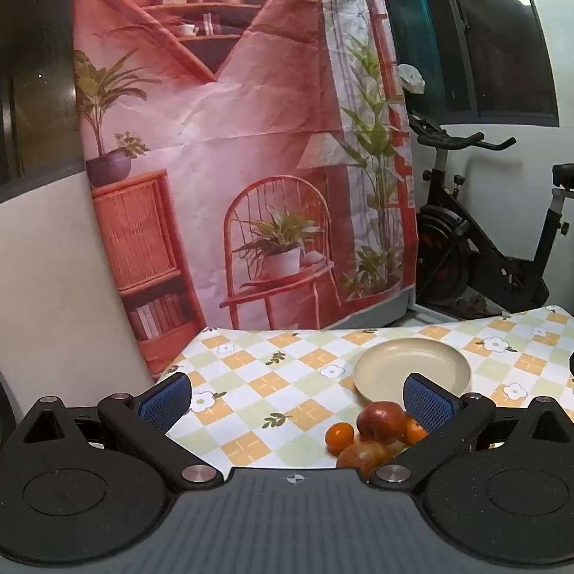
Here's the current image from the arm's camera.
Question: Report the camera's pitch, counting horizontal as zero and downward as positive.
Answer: About 21°

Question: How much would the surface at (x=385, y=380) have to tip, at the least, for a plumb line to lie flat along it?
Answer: About 87°

